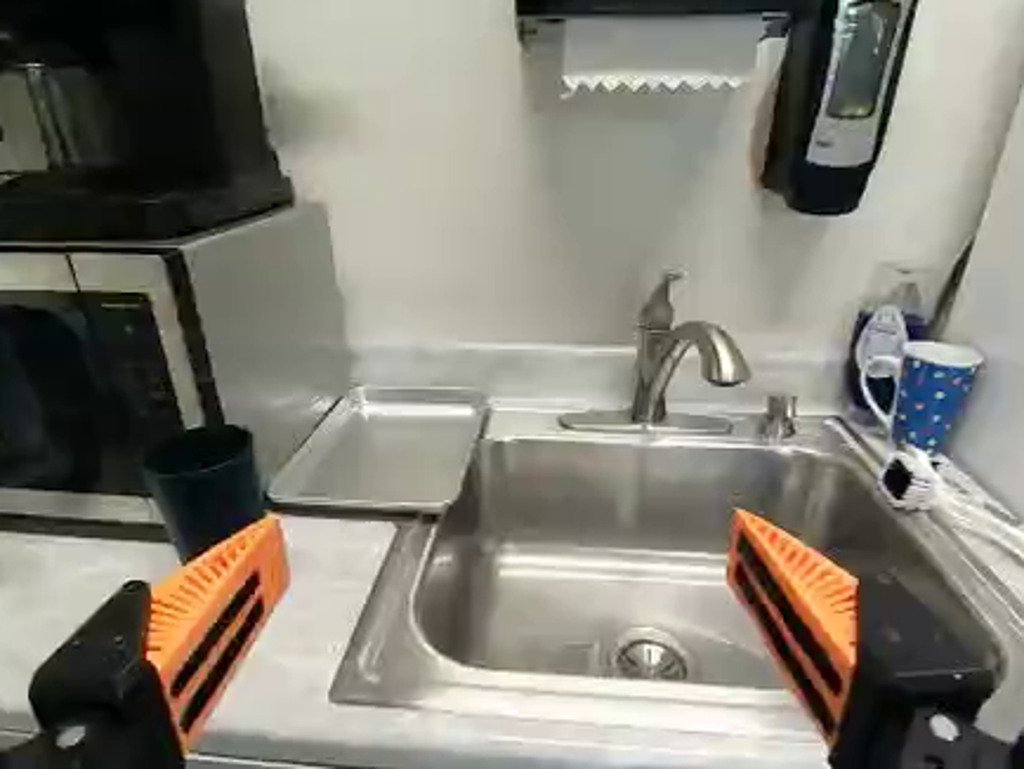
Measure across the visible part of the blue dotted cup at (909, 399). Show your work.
Actual size: about 13.8 cm
Edge pixels: (892, 437), (935, 342)
Size in the image = sqrt((935 - 892)^2 + (437 - 342)^2) = 104 px
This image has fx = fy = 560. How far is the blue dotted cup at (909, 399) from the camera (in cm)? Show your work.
Depth = focal length * actual size / size in the image = 560 * 13.8 / 104 = 74.3 cm
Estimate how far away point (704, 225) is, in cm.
83.6
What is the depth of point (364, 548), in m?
0.62
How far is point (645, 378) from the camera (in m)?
0.81
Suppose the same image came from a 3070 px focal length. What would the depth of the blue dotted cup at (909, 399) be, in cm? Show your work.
Depth = focal length * actual size / size in the image = 3070 * 13.8 / 104 = 407.4 cm
